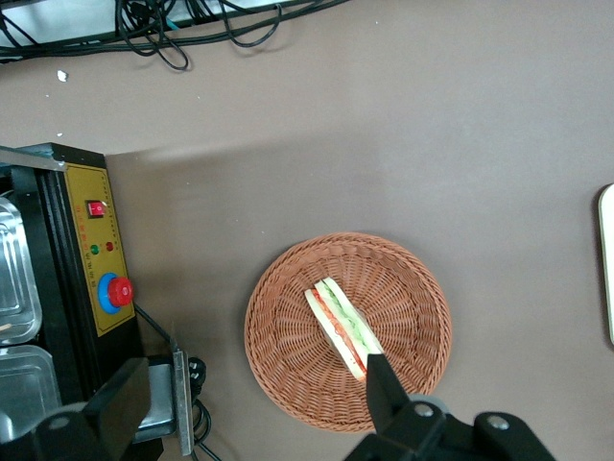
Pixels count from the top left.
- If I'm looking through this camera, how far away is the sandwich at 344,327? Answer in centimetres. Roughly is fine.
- Roughly 49 centimetres.
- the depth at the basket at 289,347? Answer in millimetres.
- About 576 millimetres.
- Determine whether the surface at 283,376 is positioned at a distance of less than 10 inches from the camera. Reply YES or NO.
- NO.
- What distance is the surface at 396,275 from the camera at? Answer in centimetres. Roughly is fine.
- The camera is 56 centimetres from the surface at 396,275.
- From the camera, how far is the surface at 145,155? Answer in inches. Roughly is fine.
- That's 23 inches.
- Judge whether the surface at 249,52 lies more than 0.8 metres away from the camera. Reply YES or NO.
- NO.
